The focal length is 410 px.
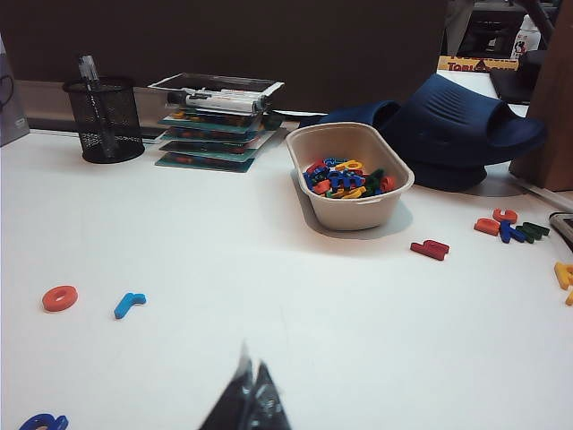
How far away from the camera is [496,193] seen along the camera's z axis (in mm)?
504

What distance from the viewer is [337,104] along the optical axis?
2.293 ft

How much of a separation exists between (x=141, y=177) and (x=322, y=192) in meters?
0.244

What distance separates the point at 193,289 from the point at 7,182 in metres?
0.342

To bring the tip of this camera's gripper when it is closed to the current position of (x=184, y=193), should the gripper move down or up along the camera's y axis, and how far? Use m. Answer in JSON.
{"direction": "up", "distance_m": 0.061}

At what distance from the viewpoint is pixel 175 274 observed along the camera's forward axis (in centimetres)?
36.2

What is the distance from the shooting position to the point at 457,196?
1.626ft

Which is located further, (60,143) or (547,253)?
(60,143)

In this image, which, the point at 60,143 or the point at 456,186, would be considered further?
the point at 60,143

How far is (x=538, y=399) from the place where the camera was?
0.845 feet

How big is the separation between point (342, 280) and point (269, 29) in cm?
46.3

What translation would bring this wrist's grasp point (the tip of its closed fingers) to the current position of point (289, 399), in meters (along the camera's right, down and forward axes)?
(0.008, 0.079, 0.161)

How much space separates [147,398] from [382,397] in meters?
0.148

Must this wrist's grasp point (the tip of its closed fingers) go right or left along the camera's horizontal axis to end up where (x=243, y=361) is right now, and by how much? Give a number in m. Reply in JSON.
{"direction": "left", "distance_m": 0.024}

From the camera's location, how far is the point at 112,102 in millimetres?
547

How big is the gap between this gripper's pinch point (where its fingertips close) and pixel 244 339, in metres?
0.211

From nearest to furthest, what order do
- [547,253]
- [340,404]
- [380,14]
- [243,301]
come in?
[340,404] < [243,301] < [547,253] < [380,14]

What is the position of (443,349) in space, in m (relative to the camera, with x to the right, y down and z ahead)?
(0.108, 0.097, 0.292)

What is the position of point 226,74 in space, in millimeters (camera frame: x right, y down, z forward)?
(-111, -237, 697)

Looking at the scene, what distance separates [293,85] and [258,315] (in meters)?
0.478

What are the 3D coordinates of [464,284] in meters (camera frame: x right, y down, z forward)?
(0.150, 0.061, 0.355)

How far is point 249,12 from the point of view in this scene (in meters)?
0.639

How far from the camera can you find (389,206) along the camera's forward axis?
40.0 cm

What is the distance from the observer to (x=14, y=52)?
736 millimetres

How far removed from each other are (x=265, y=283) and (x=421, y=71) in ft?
1.552

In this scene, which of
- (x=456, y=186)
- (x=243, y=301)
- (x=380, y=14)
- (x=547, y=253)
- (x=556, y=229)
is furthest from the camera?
(x=380, y=14)
